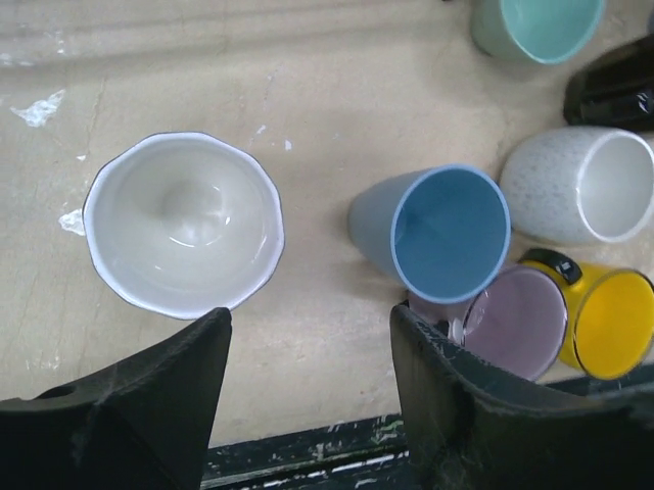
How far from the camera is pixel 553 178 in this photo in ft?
0.928

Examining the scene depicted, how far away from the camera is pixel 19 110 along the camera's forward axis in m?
0.241

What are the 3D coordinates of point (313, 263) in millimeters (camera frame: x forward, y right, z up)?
(311, -15, -12)

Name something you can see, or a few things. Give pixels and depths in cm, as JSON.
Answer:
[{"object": "blue cup", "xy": [450, 233], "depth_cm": 27.8}]

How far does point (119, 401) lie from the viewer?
0.069 m

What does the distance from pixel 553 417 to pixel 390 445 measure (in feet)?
1.172

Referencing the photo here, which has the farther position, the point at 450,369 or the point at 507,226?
the point at 507,226

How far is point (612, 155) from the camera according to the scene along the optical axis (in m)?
0.303

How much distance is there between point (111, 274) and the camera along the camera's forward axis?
166mm

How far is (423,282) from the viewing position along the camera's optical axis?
9.73 inches

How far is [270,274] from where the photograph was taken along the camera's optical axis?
18.6cm

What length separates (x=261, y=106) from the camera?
283 millimetres

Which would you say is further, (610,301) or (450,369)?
(610,301)

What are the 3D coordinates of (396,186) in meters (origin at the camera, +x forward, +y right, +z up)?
(0.231, 0.038, 0.036)

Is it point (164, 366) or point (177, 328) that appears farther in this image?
point (177, 328)

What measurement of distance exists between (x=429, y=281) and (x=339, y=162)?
0.117m

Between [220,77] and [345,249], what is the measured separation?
15.5cm

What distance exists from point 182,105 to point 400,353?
0.227 metres
